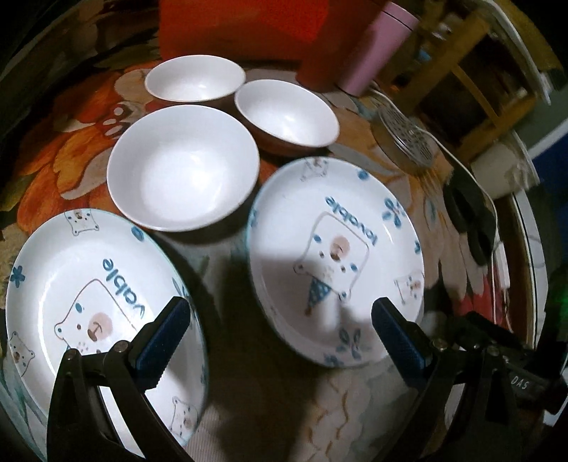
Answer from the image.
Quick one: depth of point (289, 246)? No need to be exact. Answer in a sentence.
The camera sees point (289, 246) at a depth of 7 inches.

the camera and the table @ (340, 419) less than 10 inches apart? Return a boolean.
True

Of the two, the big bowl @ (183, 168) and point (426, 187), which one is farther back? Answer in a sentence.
Of the big bowl @ (183, 168) and point (426, 187), the more distant from the viewpoint is point (426, 187).

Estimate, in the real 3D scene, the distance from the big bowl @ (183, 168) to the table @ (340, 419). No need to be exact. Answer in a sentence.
distance from the big bowl @ (183, 168) to the table @ (340, 419) is roughly 11 inches

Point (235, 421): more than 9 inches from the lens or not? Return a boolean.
False

